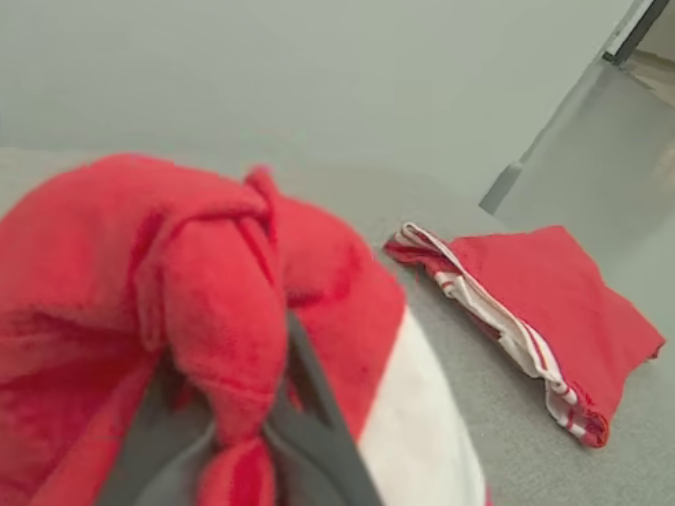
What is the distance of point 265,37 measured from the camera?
749 mm

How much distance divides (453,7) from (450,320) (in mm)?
563

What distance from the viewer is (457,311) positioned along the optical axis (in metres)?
0.454

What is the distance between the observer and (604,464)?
40.7 centimetres

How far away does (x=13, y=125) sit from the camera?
2.115 ft

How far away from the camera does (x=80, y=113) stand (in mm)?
679

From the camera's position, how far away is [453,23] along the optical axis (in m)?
0.898

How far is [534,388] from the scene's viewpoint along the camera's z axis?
0.426 meters

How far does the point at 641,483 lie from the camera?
0.412m

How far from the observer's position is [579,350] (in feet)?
1.417

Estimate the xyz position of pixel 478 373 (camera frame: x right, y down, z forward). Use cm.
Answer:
(8.1, 7.1, 40.9)

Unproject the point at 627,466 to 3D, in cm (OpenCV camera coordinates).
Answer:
(16.8, 12.6, 41.7)

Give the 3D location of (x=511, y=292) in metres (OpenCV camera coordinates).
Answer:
(0.107, 0.026, 0.446)

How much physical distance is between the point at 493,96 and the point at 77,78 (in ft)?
2.039
